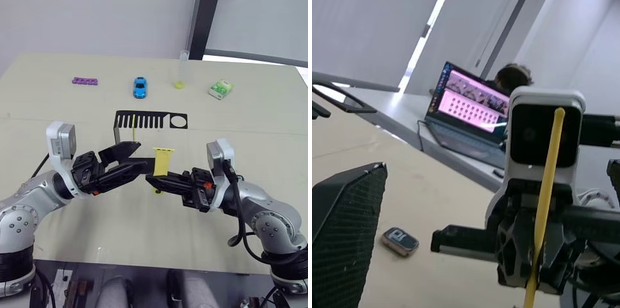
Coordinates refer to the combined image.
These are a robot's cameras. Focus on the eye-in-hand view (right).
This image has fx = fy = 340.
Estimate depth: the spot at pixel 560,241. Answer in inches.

6.2

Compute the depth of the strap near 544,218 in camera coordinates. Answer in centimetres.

14.8

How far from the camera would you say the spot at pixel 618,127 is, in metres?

0.212

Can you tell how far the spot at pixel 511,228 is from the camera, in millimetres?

178

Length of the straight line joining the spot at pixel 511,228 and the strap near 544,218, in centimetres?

3.3

